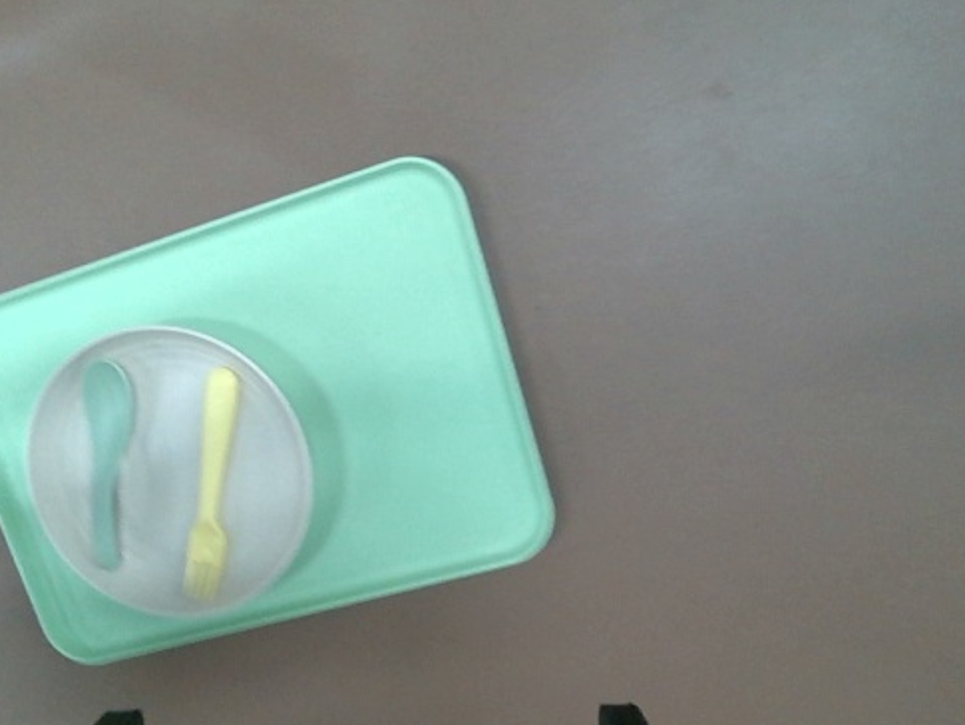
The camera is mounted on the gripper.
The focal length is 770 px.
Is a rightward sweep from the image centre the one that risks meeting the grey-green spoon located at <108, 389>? No
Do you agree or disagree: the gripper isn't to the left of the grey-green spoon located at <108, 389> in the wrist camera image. Agree
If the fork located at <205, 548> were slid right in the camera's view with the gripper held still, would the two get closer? Yes
